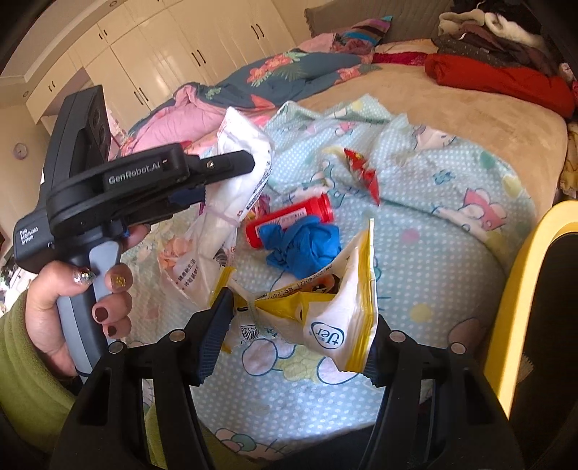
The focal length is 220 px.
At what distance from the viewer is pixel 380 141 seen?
257 mm

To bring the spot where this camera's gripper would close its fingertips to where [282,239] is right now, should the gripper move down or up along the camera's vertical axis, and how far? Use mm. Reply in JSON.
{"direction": "up", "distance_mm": 35}

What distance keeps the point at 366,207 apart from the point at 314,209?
1.99 inches

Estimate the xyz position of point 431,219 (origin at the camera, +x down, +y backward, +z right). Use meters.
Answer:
(-0.015, -0.165, 0.127)

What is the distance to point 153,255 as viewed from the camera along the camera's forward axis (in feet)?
1.13

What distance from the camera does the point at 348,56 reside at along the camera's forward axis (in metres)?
0.74

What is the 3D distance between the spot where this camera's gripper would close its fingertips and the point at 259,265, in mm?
97

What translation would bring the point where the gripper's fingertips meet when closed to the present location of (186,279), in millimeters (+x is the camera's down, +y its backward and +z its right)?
(-6, -20, -75)

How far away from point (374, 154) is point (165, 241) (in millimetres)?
360

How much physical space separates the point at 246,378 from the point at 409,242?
0.569ft

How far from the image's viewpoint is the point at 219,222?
16.6 centimetres

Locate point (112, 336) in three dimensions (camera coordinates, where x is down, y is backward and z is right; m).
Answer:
(0.063, -0.097, -0.112)

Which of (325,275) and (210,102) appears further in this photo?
(210,102)

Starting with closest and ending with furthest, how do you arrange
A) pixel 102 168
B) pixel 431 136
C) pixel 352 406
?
pixel 102 168
pixel 352 406
pixel 431 136

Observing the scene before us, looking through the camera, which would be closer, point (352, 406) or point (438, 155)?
point (352, 406)

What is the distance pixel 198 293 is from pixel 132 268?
0.32 m

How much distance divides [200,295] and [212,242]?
4.2 centimetres

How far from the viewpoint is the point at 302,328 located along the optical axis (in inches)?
3.68

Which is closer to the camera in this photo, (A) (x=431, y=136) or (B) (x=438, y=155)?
(B) (x=438, y=155)

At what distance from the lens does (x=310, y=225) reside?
0.636ft

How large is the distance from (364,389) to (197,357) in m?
0.12

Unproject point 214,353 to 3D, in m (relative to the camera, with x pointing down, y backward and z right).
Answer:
(0.048, -0.079, -0.030)

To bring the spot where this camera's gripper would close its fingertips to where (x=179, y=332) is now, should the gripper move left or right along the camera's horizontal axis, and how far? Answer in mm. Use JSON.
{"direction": "left", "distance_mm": 43}

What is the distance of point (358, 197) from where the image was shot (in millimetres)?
213

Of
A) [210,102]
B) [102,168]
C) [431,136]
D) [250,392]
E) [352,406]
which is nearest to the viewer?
[102,168]

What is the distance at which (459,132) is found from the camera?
24.5 cm

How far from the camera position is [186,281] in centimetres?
14.9
